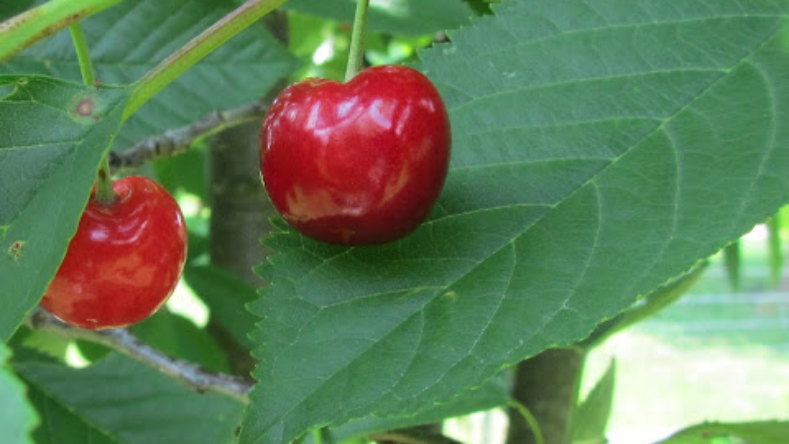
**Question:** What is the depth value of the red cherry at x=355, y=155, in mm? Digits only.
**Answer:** 181

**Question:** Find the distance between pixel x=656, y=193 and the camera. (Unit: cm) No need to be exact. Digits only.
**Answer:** 19

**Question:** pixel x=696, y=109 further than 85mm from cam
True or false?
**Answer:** True.

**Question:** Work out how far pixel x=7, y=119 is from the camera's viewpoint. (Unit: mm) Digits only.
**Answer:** 183

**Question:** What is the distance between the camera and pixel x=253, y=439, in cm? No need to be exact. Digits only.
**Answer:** 18

